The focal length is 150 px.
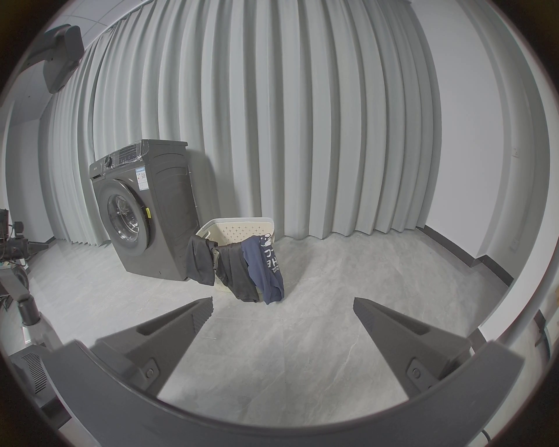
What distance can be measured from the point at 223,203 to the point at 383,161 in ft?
4.217

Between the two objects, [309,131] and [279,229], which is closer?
[309,131]

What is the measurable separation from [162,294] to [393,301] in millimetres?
1314

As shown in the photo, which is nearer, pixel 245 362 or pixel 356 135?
pixel 245 362

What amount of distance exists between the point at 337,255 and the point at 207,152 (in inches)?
48.23

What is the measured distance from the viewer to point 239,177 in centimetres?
108.3

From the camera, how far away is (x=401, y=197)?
1165 mm

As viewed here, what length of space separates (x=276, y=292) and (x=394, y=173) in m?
1.284

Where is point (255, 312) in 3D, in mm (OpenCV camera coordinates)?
(-116, 431, 662)

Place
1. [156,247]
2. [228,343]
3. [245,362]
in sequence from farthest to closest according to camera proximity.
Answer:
1. [156,247]
2. [228,343]
3. [245,362]

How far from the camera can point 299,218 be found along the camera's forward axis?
1188mm

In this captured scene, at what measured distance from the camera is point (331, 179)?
1.082 meters

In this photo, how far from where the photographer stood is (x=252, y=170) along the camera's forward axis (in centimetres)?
103.8

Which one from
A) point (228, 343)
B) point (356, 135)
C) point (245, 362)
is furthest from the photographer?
point (356, 135)

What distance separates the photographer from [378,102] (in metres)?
0.833

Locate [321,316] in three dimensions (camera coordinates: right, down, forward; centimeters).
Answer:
(19.3, 43.7, 62.9)

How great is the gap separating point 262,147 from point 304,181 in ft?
1.270

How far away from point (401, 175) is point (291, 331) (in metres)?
1.444

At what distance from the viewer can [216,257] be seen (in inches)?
25.91

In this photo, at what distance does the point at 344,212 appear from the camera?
1.209 meters

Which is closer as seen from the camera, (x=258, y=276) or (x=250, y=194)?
(x=258, y=276)

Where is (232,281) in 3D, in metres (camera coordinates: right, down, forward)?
(-0.218, 0.266, 0.655)

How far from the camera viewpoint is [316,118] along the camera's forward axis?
3.054 ft
